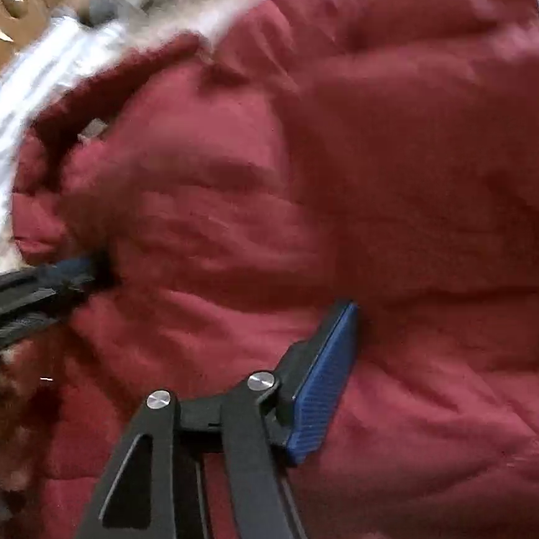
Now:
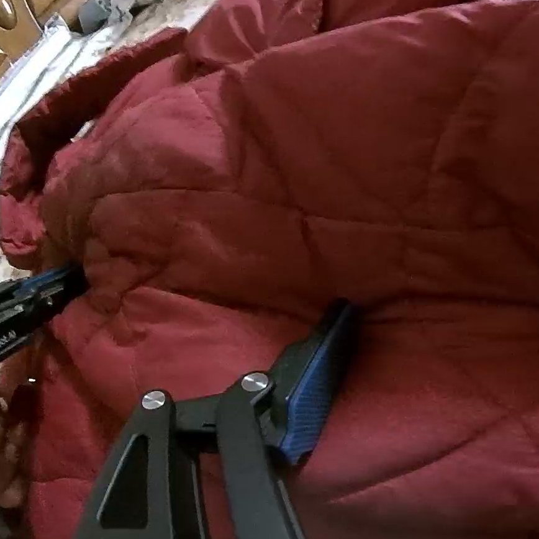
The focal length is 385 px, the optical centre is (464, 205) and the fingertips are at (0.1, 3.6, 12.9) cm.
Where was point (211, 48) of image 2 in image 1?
[238, 61]
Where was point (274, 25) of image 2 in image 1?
[303, 44]
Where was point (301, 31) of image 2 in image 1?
[330, 52]
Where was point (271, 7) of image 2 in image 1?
[299, 26]
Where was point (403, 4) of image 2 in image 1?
[431, 31]
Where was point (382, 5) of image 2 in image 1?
[411, 32]
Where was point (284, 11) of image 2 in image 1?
[312, 31]
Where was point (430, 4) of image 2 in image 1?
[456, 33]
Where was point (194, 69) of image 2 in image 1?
[219, 80]
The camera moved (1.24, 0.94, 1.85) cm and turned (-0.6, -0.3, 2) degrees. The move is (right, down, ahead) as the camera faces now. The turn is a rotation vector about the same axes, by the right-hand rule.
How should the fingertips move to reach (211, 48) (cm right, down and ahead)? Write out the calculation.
Same point in image 1: (238, 61)
Lens distortion: too large to triangulate
Depth by eye ≈ 21.2 cm
Right of the camera ≈ -18.0 cm
Down from the camera ≈ -11.2 cm
Offset = (right, down, depth) − fingertips = (-18.0, -11.2, 21.2) − (0.1, 3.6, 12.9) = (-18.1, -14.8, 8.3) cm
Is that point where the fingertips would close? no
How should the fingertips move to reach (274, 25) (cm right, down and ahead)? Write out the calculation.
Same point in image 1: (303, 44)
Lens distortion: too large to triangulate
Depth by eye ≈ 20.8 cm
Right of the camera ≈ -12.4 cm
Down from the camera ≈ -11.7 cm
Offset = (right, down, depth) − fingertips = (-12.4, -11.7, 20.8) − (0.1, 3.6, 12.9) = (-12.5, -15.3, 7.9) cm
Is that point where the fingertips would close? no
